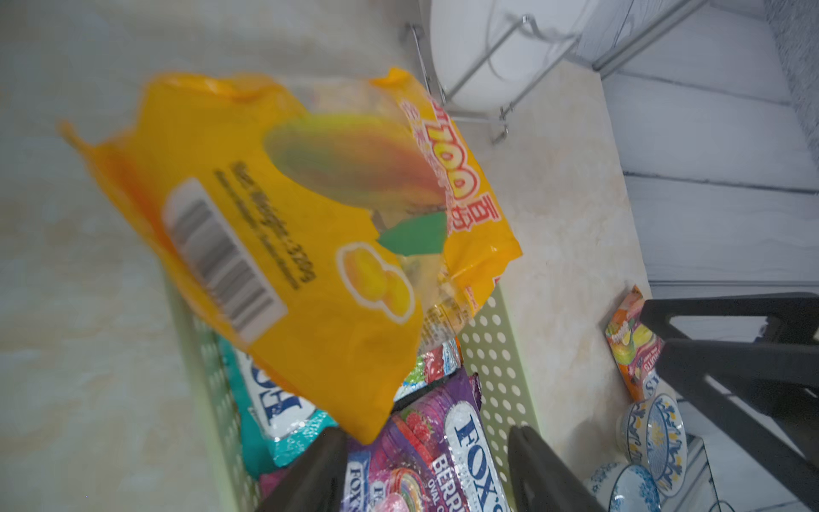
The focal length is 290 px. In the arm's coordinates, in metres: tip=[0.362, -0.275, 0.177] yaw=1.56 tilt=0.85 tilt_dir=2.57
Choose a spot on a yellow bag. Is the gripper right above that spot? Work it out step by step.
Yellow bag: pixel (308, 201)
Going straight down, the gripper lands at: (314, 378)
Gap right in the image ≈ -0.040 m
Gap up in the image ≈ 0.073 m
Image right, in the arm's axes = (cos(yaw), sin(yaw)) = (cos(1.56), sin(1.56)) = (0.011, 1.000)
Image up, in the arm's axes = (-sin(yaw), cos(yaw)) = (-1.000, 0.011)
Move = gap right × image right + gap up × image up = -0.040 × (0.011, 1.000) + 0.073 × (-1.000, 0.011) = (-0.073, -0.039) m
New position = tip + move = (0.362, -0.275) + (-0.073, -0.039) = (0.289, -0.314) m
Distance to move = √((-0.073)² + (-0.039)²) = 0.083 m
Lined up (within 0.02 m)? 0.083 ≥ 0.02, so no
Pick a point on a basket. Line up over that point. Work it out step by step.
Basket: pixel (487, 340)
Going straight down, the gripper lands at: (314, 378)
Gap right in the image ≈ 0.122 m
Gap up in the image ≈ 0.028 m
Image right, in the arm's axes = (cos(yaw), sin(yaw)) = (cos(1.56), sin(1.56)) = (0.011, 1.000)
Image up, in the arm's axes = (-sin(yaw), cos(yaw)) = (-1.000, 0.011)
Move = gap right × image right + gap up × image up = 0.122 × (0.011, 1.000) + 0.028 × (-1.000, 0.011) = (-0.027, 0.122) m
New position = tip + move = (0.362, -0.275) + (-0.027, 0.122) = (0.335, -0.153) m
Distance to move = √((-0.027)² + 0.122²) = 0.125 m
Lined up already (within 0.02 m)? 0.125 ≥ 0.02, so no
